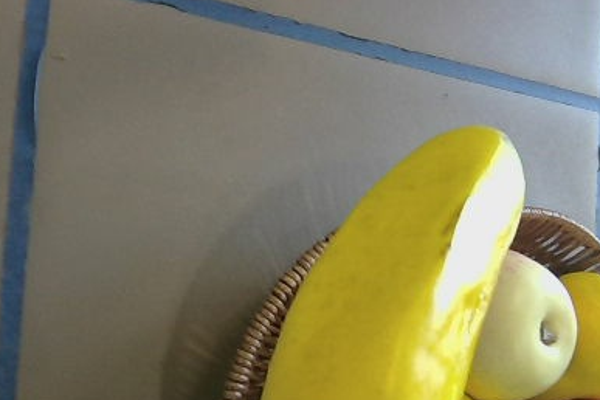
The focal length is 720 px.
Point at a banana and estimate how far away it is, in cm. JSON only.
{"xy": [366, 375], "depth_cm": 16.5}
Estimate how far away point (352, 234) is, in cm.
20.2
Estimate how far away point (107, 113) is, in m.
0.32
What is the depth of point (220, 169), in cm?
35.4
